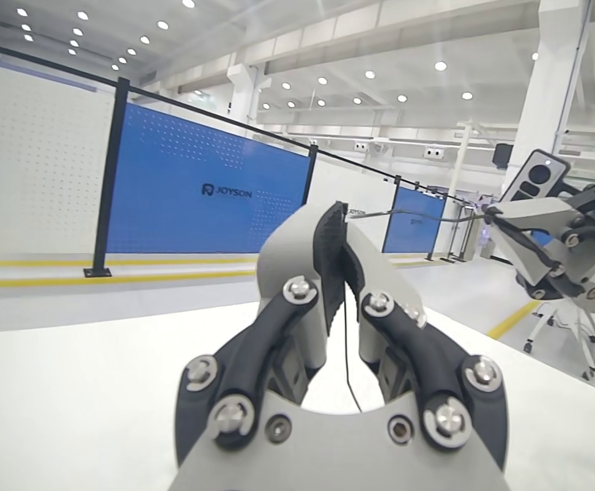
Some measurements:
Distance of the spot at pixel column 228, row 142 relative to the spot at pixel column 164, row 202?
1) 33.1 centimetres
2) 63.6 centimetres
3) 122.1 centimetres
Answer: 2) 63.6 centimetres
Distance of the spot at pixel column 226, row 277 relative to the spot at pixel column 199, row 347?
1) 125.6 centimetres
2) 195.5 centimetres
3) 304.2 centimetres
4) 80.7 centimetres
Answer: 2) 195.5 centimetres
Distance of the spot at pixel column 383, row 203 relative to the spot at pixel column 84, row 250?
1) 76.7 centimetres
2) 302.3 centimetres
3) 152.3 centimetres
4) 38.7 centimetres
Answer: 2) 302.3 centimetres
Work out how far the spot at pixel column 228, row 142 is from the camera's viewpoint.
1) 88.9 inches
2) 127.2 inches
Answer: 1) 88.9 inches
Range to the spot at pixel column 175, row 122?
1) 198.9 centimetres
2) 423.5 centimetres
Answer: 1) 198.9 centimetres
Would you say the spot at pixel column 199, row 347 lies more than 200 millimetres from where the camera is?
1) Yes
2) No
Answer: 1) Yes
